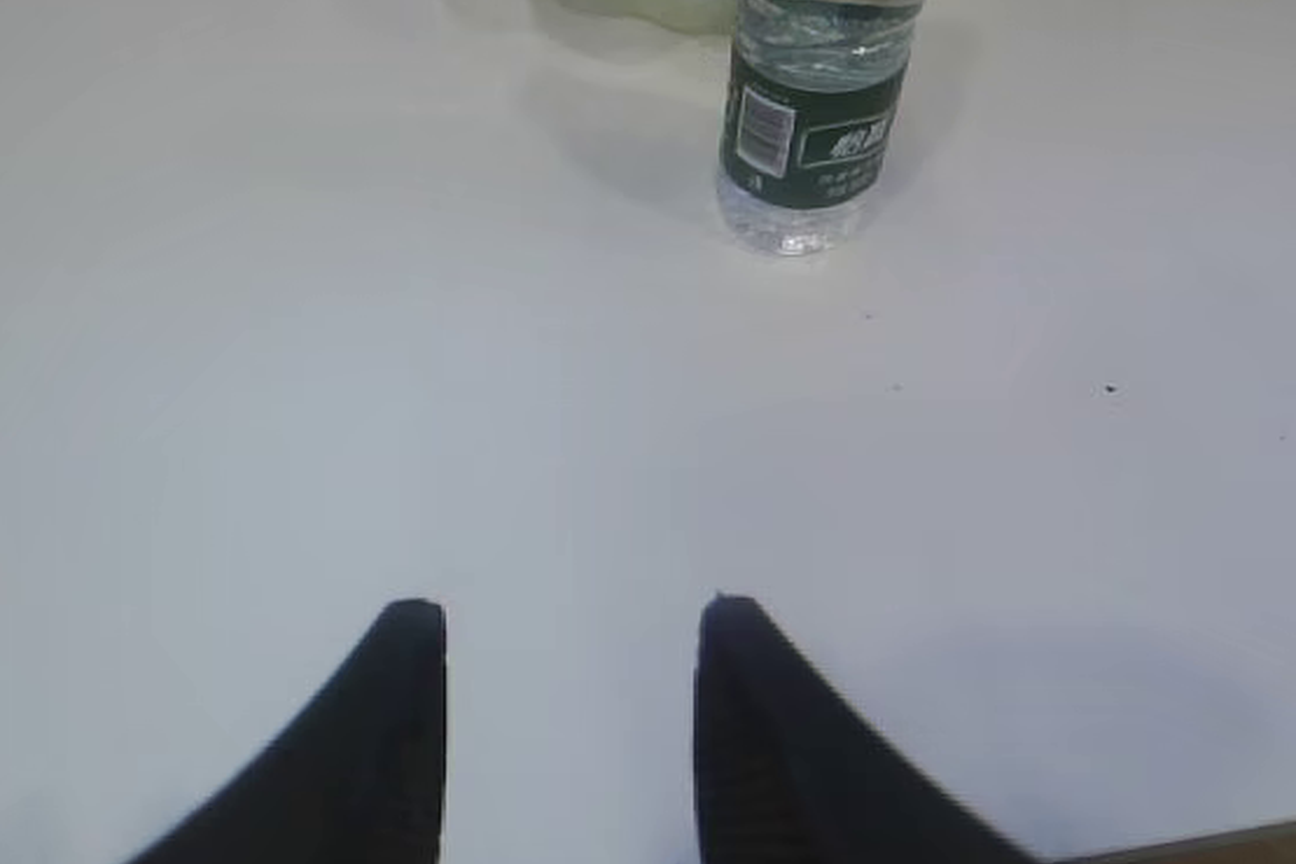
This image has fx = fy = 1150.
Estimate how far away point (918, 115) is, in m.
0.486
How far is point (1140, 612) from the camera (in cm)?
35.3
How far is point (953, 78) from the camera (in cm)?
49.9
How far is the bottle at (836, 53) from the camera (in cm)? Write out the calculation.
Actual size ≈ 5.6 cm
Opposite edges: (734, 40), (905, 63)
Size in pixels = √((905 − 734)² + (63 − 40)²) = 173 px
Distance = focal length × actual size ÷ size in pixels = 1150 × 5.6 ÷ 173 = 37.2 cm
